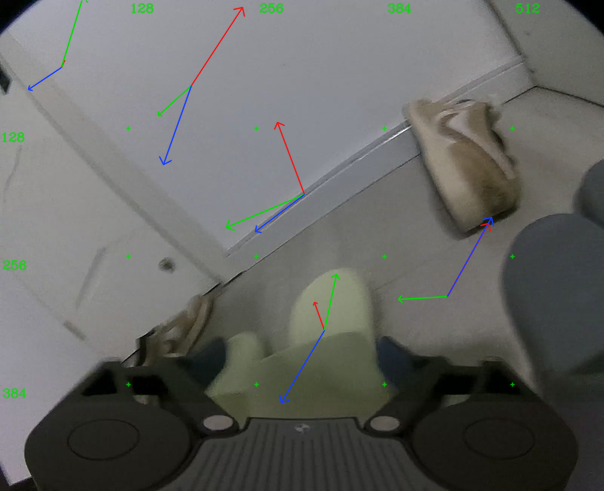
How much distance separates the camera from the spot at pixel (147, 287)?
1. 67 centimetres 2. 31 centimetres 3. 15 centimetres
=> 1.
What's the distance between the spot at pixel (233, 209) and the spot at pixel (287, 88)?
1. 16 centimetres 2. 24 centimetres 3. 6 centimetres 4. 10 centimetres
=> 2.
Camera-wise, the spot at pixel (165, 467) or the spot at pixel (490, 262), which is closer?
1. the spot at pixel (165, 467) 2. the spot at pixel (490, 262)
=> 1.
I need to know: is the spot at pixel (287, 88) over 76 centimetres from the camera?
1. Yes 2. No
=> 2.
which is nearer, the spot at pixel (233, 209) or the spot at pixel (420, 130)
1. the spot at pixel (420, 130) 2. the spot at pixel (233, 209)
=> 1.
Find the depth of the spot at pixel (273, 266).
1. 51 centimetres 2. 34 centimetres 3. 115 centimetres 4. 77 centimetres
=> 1.
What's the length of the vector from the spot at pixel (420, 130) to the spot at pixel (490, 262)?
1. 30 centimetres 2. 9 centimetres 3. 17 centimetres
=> 3.
